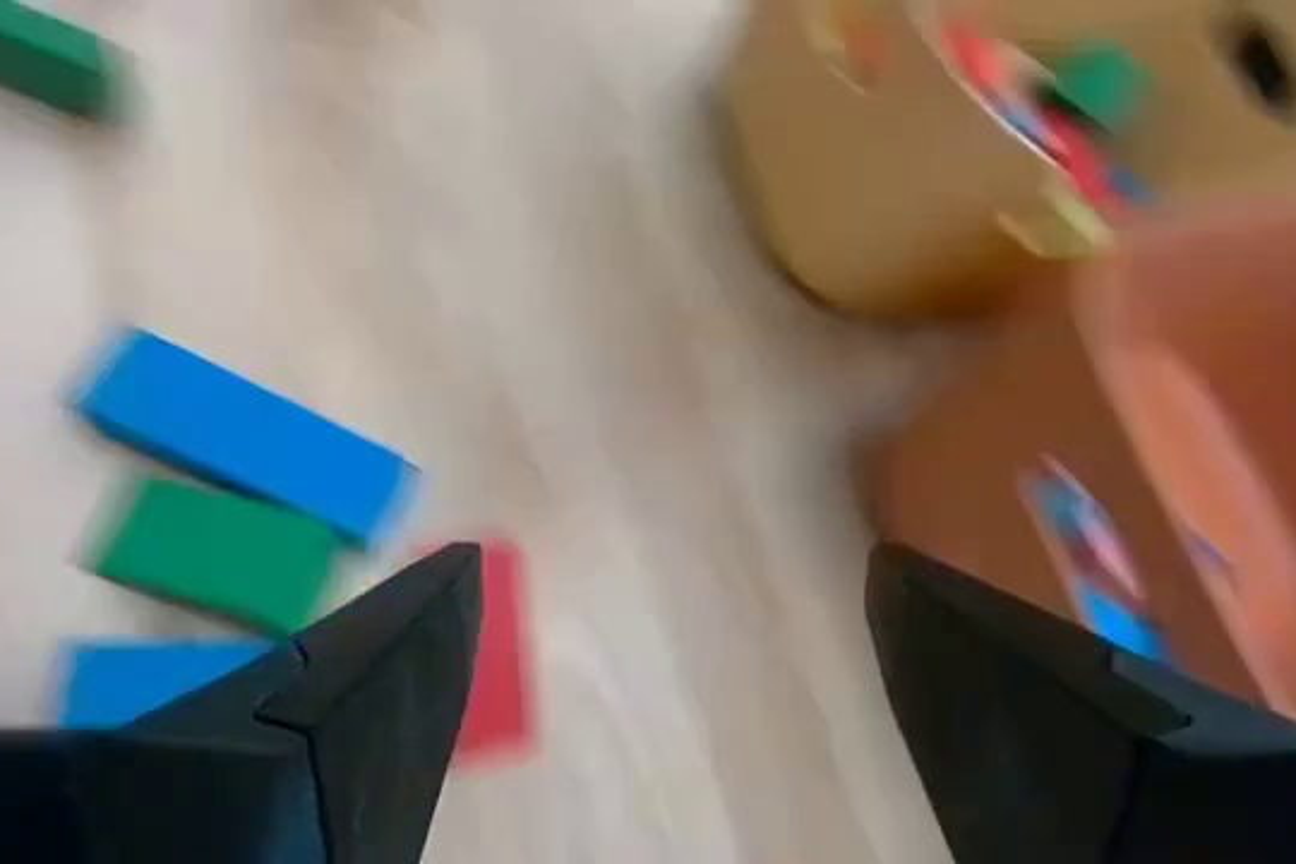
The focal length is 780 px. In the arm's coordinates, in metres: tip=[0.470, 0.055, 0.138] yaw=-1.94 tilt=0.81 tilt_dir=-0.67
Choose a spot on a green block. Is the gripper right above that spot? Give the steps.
Green block: pixel (207, 548)
Where the gripper would land: (499, 667)
Offset right in the picture: about -0.082 m
Offset up in the picture: about 0.025 m
Picture right, in the arm's axes = (cos(yaw), sin(yaw)) = (cos(-1.94), sin(-1.94)) = (-0.361, -0.933)
Picture up, in the arm's axes = (-sin(yaw), cos(yaw)) = (0.933, -0.361)
Move = offset right * picture right + offset up * picture up = -0.082 * (-0.361, -0.933) + 0.025 * (0.933, -0.361) = (0.053, 0.067) m
Target = tip + move = (0.470, 0.055) + (0.053, 0.067) = (0.523, 0.122) m
Distance to move = sqrt(0.053^2 + 0.067^2) = 0.085 m
Lined up (within 0.02 m)? 0.085 >= 0.02, so no
